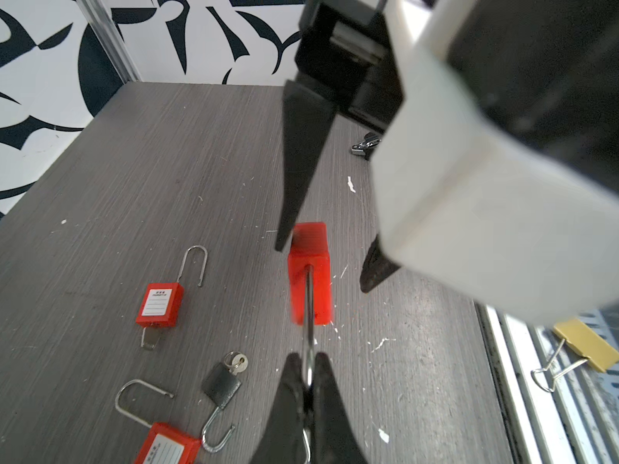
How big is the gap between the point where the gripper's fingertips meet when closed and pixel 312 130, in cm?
8.6

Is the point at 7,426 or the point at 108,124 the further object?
the point at 108,124

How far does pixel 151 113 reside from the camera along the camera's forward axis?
0.556 meters

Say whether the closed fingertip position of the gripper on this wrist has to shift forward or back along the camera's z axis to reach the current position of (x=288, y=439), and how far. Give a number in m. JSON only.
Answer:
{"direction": "back", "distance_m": 0.034}

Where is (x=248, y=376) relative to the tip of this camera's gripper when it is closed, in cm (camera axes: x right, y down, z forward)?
(-6.4, 9.9, 19.2)

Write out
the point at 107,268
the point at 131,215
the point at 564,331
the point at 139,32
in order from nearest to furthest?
1. the point at 564,331
2. the point at 107,268
3. the point at 131,215
4. the point at 139,32

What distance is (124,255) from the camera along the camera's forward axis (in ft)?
1.214

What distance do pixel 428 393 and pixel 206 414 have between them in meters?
0.230

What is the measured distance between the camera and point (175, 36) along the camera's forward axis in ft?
1.951

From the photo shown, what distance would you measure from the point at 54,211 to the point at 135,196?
128 millimetres

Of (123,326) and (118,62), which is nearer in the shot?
(123,326)

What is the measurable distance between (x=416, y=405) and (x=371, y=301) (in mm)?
106

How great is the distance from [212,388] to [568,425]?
0.352 m

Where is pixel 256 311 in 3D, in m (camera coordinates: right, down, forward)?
(-0.065, 0.092, 0.324)

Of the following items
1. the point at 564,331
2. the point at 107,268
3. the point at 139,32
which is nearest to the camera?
the point at 564,331

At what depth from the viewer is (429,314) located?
31.9cm

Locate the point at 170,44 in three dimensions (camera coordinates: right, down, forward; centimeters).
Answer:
(-34.1, -42.9, 61.0)

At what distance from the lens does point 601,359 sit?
0.272 m

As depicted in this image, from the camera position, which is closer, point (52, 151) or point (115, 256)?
point (115, 256)

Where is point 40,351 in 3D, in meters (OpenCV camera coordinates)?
(-0.317, 0.130, 0.305)

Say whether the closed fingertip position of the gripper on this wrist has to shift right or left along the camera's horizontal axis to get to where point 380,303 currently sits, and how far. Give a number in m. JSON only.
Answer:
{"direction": "right", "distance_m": 0.091}

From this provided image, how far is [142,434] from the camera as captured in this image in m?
0.263

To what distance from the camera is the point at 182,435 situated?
0.245 metres

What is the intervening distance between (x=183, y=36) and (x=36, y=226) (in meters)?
0.486

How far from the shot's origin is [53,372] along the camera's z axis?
293 mm

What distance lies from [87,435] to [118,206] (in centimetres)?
29.1

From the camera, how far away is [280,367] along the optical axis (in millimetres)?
292
